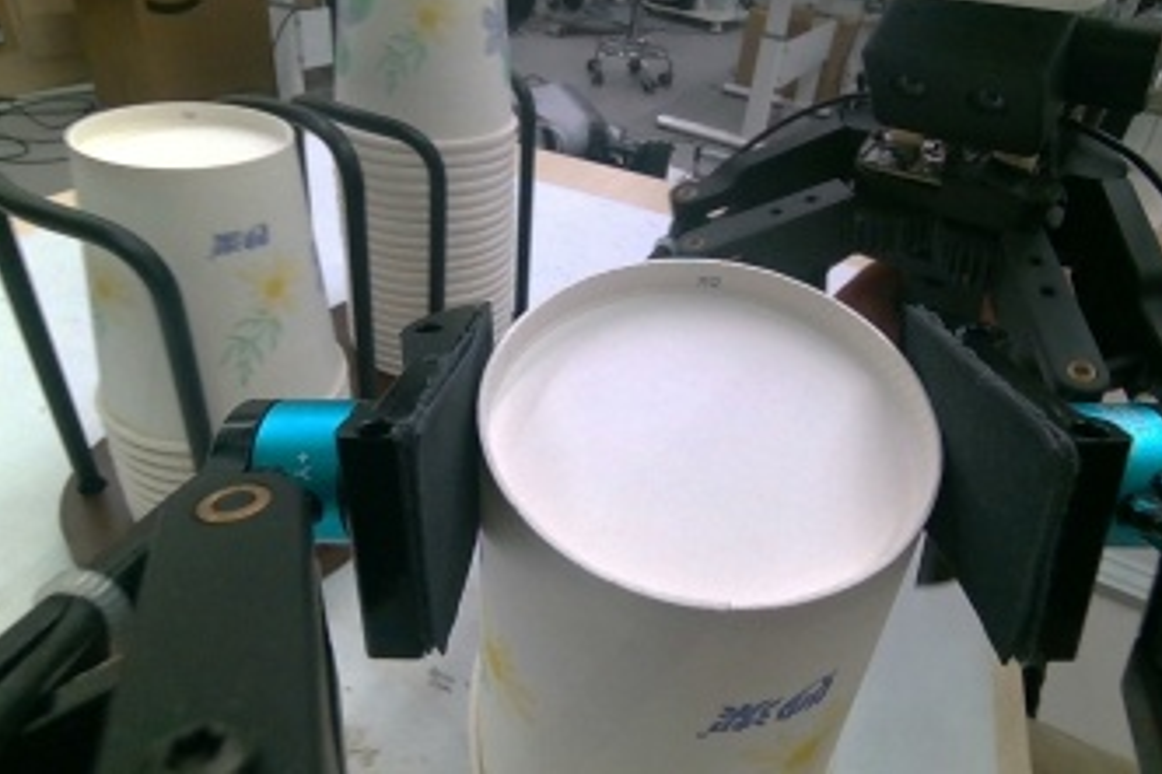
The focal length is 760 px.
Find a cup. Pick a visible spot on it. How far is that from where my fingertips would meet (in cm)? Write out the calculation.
Where the fingertips would meet: at (691, 403), depth ~ 11.4 cm
Cup: at (705, 527), depth ~ 7.7 cm
Forward = object depth - fingertip depth = 7.7 - 11.4 = -3.7 cm
Right of the fingertips ~ -0.2 cm
Down from the fingertips ~ 1.0 cm
Distance = sqrt(forward**2 + right**2 + down**2) = sqrt((-3.7)**2 + (-0.2)**2 + 1.0**2) = 3.8 cm
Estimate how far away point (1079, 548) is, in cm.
7.3
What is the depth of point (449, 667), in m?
0.23
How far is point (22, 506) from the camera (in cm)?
25.9
